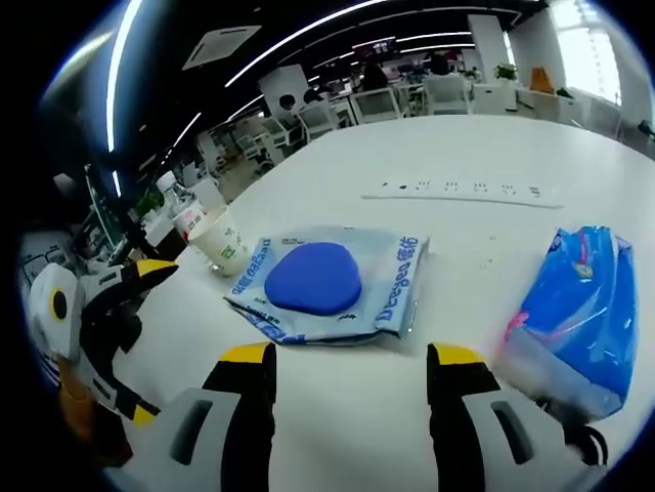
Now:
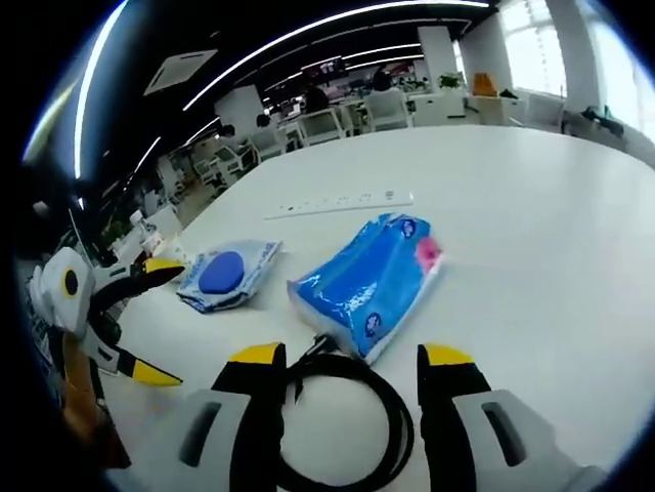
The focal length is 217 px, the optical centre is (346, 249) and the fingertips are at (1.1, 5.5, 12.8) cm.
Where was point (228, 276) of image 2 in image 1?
[332, 286]
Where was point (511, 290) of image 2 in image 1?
out of view
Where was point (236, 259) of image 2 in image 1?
[344, 258]
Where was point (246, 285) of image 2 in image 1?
[391, 316]
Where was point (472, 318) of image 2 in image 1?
out of view
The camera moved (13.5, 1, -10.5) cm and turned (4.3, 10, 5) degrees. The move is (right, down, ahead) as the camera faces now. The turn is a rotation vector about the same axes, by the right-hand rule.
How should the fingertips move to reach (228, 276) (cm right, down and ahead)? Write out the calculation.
Match in image 1: (332, 286)
Lens distortion: too large to triangulate
Depth by eye ≈ 29.0 cm
Right of the camera ≈ -17.8 cm
Down from the camera ≈ 4.1 cm
Offset = (right, down, depth) − fingertips = (-17.8, 4.1, 29.0) − (1.1, 5.5, 12.8) = (-18.9, -1.4, 16.2) cm
If I closed now, would that point be between the fingertips? no
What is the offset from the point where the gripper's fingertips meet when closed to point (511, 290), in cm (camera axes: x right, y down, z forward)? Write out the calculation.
Match in image 1: out of view, so can't triangulate
Depth by eye ≈ 16.8 cm
Right of the camera ≈ 16.4 cm
Down from the camera ≈ 4.2 cm
Offset = (right, down, depth) − fingertips = (16.4, 4.2, 16.8) − (1.1, 5.5, 12.8) = (15.3, -1.3, 4.0) cm
If I closed now, would that point be between the fingertips? no
